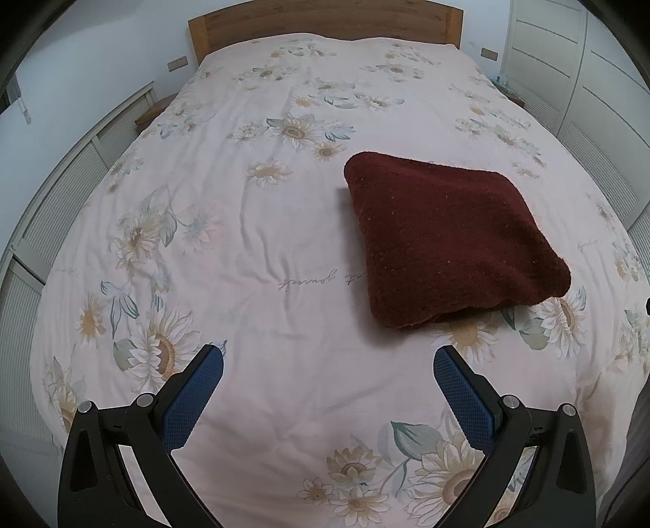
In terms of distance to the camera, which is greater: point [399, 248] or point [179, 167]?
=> point [179, 167]
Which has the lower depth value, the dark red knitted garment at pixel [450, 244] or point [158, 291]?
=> dark red knitted garment at pixel [450, 244]
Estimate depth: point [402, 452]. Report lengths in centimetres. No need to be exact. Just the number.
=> 19
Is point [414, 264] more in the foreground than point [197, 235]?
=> Yes.
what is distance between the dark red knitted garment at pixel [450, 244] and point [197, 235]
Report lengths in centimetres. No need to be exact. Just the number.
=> 33
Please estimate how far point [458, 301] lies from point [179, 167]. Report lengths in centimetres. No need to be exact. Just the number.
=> 56
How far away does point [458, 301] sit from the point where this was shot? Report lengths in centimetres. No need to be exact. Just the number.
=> 21
